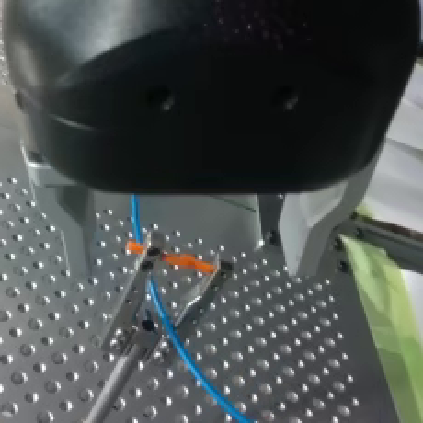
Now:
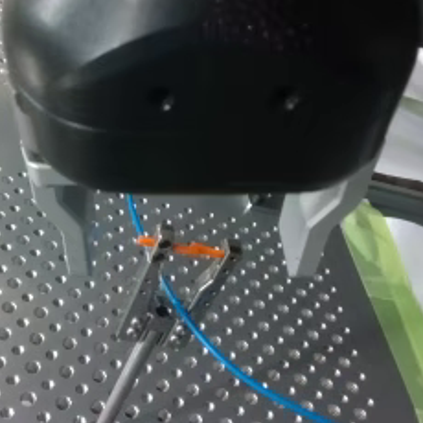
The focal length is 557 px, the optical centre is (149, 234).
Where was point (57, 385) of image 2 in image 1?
[41, 399]
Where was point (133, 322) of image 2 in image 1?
[117, 333]
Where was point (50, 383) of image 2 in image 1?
[34, 396]
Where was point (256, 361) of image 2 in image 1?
[251, 399]
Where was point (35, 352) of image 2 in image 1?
[23, 363]
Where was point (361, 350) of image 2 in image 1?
[362, 400]
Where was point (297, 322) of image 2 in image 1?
[298, 365]
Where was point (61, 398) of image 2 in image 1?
[43, 412]
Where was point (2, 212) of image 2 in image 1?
[11, 222]
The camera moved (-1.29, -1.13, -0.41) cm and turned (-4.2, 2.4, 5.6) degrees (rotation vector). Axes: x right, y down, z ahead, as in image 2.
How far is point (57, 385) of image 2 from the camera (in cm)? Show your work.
In image 1: (41, 399)
Lens distortion: small
With the camera's turn undone = (41, 399) rotated by (4.2, -2.4, -5.6) degrees = (33, 367)
Shift in x = 33 - 57 = -24 px
Pixels from centre = 33 - 149 = -116 px
Depth = (focal length * move right - pixels from centre * move ahead) / shift = (557 * (-1.29) - (-116) * (-0.41)) / (-24) = (-718.53 - 47.56) / (-24) = -766.09 / (-24) = 31.9 cm
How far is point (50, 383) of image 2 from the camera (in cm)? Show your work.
In image 1: (34, 396)
Lens distortion: small
With the camera's turn undone = (34, 396) rotated by (4.2, -2.4, -5.6) degrees = (26, 365)
Shift in x = 26 - 50 = -24 px
Pixels from centre = 26 - 149 = -123 px
Depth = (focal length * move right - pixels from centre * move ahead) / shift = (557 * (-1.29) - (-123) * (-0.41)) / (-24) = (-718.53 - 50.43) / (-24) = -768.96 / (-24) = 32.0 cm
